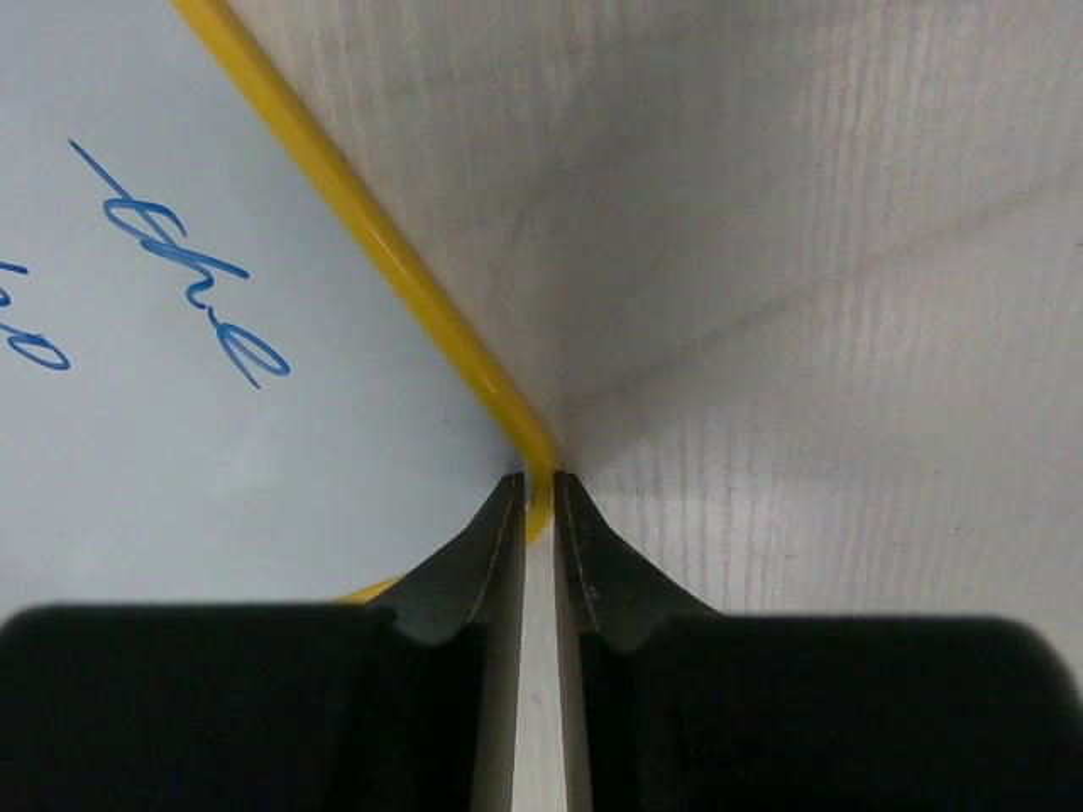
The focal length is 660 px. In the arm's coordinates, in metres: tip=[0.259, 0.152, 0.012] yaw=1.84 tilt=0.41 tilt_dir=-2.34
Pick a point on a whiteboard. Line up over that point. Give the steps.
Whiteboard: pixel (234, 422)
Spot straight below the gripper: (538, 490)
Gap right in the picture: about -0.078 m
Gap up in the picture: about 0.007 m
Picture right, in the arm's axes = (cos(yaw), sin(yaw)) = (cos(1.84), sin(1.84)) = (-0.266, 0.964)
Picture up, in the arm's axes = (-sin(yaw), cos(yaw)) = (-0.964, -0.266)
Move = gap right * picture right + gap up * picture up = -0.078 * (-0.266, 0.964) + 0.007 * (-0.964, -0.266) = (0.014, -0.077) m
Target = tip + move = (0.259, 0.152) + (0.014, -0.077) = (0.273, 0.075) m
Distance to move = sqrt(0.014^2 + (-0.077)^2) = 0.078 m
Lined up before the move (within 0.02 m)? 0.078 >= 0.02, so no
